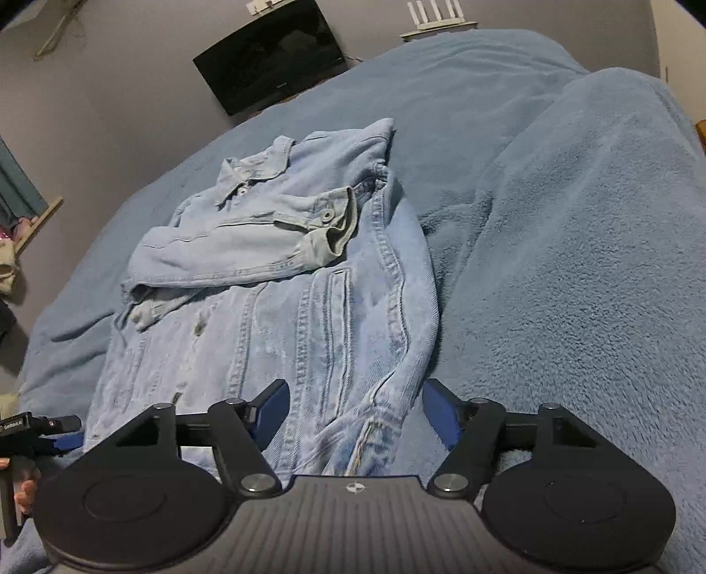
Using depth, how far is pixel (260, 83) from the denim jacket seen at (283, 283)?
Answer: They're about 1.809 metres apart.
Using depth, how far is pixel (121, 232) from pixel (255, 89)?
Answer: They're about 1.220 metres apart.
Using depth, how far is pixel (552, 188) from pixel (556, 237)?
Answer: They're about 0.065 metres apart.
